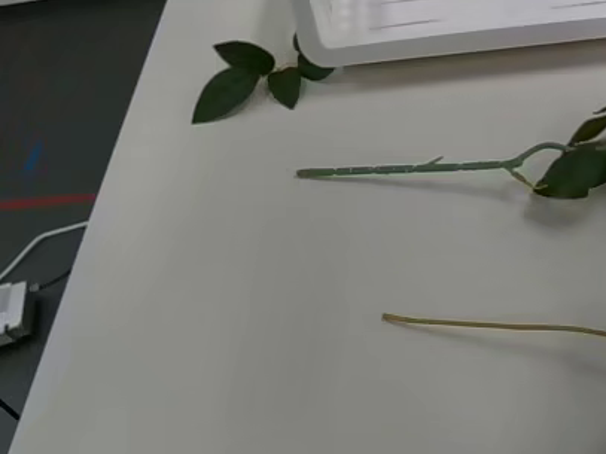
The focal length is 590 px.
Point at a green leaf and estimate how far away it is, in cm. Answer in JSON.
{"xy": [224, 93], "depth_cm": 54.5}
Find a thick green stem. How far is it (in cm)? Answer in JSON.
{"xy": [438, 165], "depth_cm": 45.4}
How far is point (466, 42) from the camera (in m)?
0.509
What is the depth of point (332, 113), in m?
0.520
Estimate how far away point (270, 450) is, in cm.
33.0
